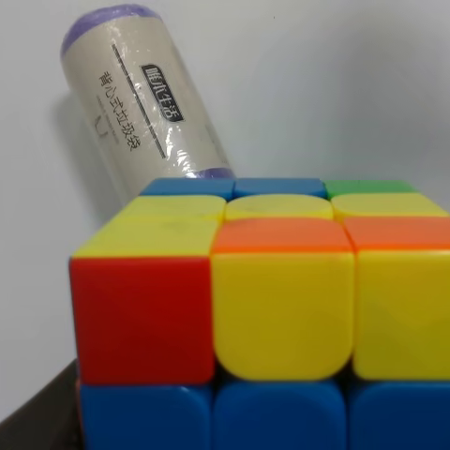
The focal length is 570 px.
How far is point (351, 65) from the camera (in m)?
0.360
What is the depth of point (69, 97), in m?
0.352
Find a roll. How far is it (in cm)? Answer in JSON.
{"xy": [142, 103], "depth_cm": 27.1}
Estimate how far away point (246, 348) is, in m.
0.075
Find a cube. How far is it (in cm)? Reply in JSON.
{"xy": [283, 328], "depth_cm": 7.4}
